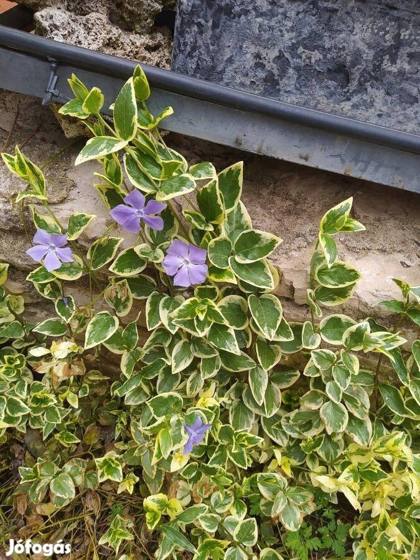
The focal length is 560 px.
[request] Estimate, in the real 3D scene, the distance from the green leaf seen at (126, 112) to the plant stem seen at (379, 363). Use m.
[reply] ~0.339 m
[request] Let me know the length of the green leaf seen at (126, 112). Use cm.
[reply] ~5.1 cm
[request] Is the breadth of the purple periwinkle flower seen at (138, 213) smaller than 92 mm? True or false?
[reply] true
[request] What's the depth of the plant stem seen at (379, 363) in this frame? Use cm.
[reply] ~56.1 cm
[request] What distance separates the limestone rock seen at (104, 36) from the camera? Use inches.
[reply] ~23.2 in
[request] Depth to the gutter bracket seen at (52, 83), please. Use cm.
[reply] ~52.3 cm
